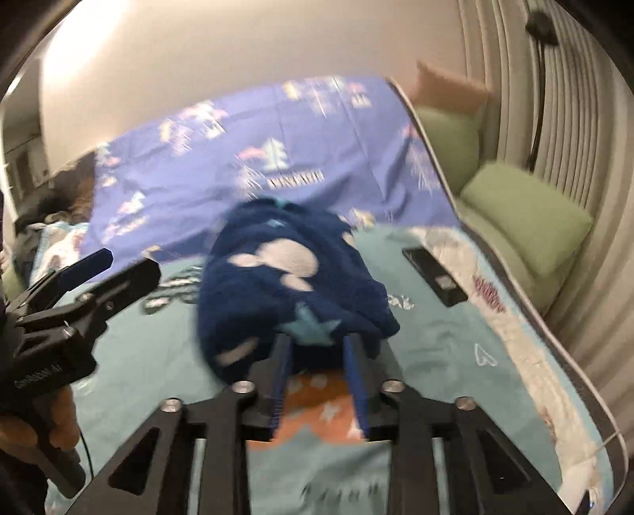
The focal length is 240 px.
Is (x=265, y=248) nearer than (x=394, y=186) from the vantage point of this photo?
Yes

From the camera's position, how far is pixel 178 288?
13.46 inches

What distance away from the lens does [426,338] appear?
29.2 cm

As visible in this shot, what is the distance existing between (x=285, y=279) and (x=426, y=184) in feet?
2.489

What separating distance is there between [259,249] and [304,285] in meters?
0.067

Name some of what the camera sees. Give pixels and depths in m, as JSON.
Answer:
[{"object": "teal bedsheet", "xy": [443, 356], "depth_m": 0.270}, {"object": "black phone", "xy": [434, 275], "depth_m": 0.424}, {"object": "dark blue fleece garment", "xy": [285, 285], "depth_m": 0.196}]

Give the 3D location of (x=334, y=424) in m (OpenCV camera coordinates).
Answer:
(0.013, 0.125, 0.183)

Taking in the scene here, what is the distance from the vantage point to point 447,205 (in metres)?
0.708

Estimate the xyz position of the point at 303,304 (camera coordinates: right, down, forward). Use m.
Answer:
(-0.012, 0.020, 0.185)

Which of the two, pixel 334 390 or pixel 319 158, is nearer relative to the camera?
pixel 334 390

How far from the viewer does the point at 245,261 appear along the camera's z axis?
0.219 metres

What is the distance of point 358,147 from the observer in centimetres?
78.2

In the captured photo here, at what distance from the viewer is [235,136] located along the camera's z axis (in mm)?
787

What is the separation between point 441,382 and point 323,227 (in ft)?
0.768

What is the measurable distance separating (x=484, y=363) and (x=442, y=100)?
1.139m

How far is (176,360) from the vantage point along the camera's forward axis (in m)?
0.234

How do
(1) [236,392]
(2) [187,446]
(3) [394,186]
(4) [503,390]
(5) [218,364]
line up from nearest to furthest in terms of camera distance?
1. (2) [187,446]
2. (1) [236,392]
3. (5) [218,364]
4. (4) [503,390]
5. (3) [394,186]

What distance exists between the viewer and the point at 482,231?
644 mm
